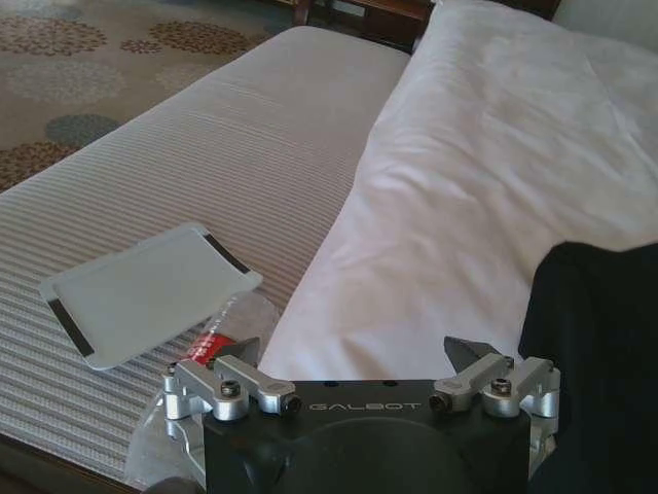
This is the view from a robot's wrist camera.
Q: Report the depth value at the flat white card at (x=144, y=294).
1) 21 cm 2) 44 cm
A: 2)
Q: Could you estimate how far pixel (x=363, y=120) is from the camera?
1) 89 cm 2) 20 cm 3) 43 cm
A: 1)
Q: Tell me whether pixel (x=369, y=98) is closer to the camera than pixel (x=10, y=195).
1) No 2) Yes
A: 1)
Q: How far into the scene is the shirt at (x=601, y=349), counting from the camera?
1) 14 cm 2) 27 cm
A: 2)
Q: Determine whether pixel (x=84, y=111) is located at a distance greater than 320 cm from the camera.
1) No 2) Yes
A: 1)
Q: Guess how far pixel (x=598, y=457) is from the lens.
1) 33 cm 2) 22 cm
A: 2)
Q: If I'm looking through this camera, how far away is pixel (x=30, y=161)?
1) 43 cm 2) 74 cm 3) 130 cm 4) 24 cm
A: 3)
